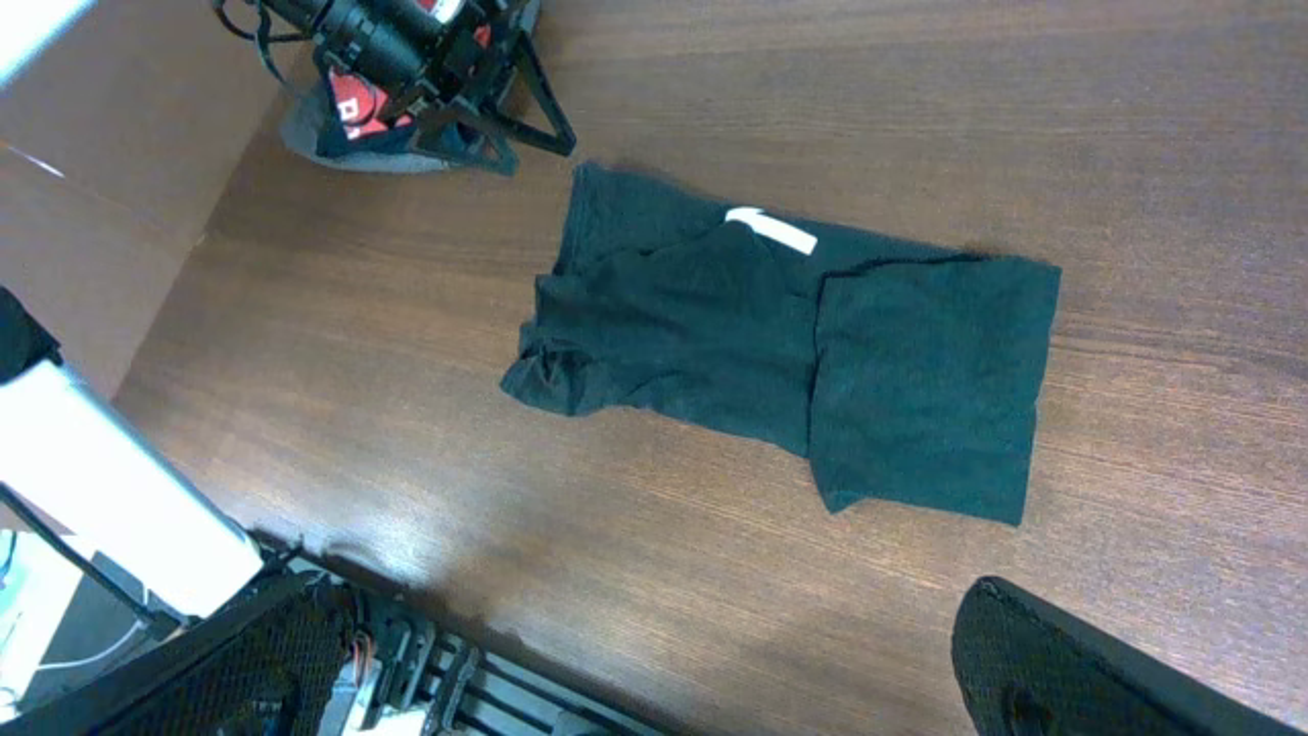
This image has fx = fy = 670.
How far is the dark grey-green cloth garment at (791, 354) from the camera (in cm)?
49.4
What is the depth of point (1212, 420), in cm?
40.1
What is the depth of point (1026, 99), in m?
0.521
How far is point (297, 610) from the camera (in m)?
0.084
